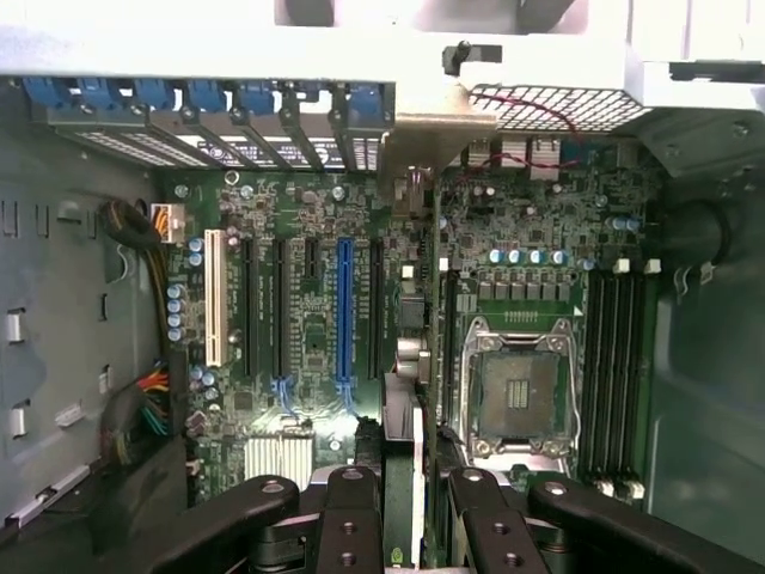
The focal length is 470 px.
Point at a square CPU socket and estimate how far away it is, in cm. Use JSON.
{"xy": [516, 382], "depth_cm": 31.2}
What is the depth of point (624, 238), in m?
0.31
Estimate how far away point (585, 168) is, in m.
0.30
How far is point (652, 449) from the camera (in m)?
0.31
